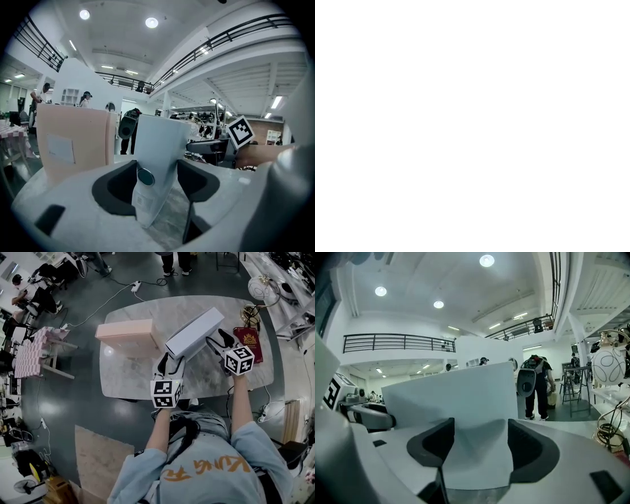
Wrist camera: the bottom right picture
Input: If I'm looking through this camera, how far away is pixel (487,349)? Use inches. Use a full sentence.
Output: Along the camera's viewing axis, pixel (487,349) is 159.6 in out.
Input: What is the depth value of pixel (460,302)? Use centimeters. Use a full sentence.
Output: Pixel (460,302) appears at a camera distance of 449.2 cm.
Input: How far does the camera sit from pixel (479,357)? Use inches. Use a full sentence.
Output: Pixel (479,357) is at a depth of 172.6 in.
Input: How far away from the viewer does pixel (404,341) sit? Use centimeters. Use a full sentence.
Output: The camera sees pixel (404,341) at a depth of 354.1 cm.
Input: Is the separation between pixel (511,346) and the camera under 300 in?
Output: Yes.
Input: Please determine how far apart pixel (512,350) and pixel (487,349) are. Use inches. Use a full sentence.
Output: The segment joining pixel (512,350) and pixel (487,349) has a length of 49.1 in.
